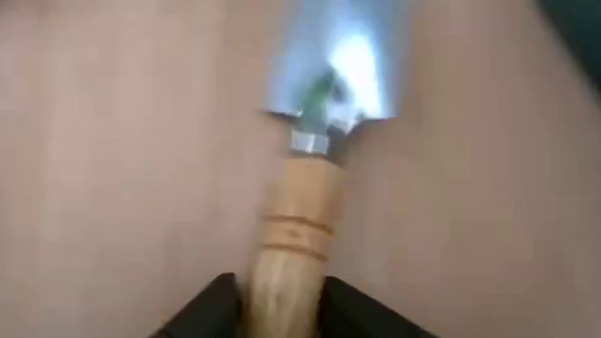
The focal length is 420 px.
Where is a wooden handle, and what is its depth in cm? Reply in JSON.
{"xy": [288, 272], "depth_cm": 9.2}
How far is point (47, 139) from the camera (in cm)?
11.2
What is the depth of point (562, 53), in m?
0.123
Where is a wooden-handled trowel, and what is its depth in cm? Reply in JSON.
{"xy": [337, 72], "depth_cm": 10.9}
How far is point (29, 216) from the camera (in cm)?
10.9
